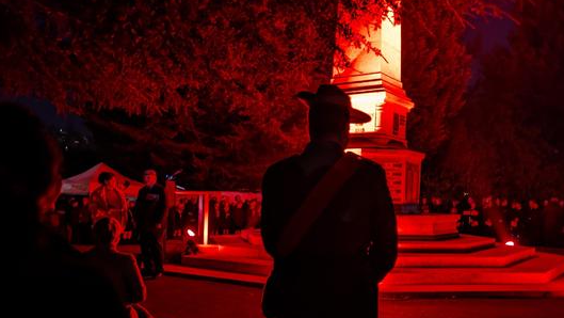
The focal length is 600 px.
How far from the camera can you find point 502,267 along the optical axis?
1160 centimetres

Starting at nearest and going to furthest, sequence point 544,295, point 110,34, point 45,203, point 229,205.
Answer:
1. point 45,203
2. point 110,34
3. point 544,295
4. point 229,205

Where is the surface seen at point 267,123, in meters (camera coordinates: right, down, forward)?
(-0.61, -1.46, 24.44)

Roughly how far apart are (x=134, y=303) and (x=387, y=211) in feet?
7.30

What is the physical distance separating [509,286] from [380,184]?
27.2ft

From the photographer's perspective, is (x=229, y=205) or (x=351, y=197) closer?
(x=351, y=197)

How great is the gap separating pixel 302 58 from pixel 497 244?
8896 millimetres

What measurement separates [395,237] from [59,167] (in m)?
1.86

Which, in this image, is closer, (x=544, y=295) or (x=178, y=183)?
(x=544, y=295)

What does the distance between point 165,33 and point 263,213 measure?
3.93 m

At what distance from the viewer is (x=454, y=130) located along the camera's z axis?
2919cm

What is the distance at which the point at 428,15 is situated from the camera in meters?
8.04

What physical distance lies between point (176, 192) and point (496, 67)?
1004 inches

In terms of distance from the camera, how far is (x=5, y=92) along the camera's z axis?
22.8 ft

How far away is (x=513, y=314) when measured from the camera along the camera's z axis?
827cm

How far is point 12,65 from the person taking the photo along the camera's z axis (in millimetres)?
6216

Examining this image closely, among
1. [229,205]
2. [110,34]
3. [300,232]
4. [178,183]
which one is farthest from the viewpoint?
[178,183]

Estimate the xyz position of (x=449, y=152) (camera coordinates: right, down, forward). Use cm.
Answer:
(797, -33, 2871)

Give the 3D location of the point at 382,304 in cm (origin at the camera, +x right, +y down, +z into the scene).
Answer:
(148, 214, 884)

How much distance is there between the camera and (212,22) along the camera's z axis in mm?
6693

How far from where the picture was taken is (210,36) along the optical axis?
6949 mm

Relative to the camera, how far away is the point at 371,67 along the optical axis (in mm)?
12574

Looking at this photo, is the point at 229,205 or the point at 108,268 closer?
the point at 108,268
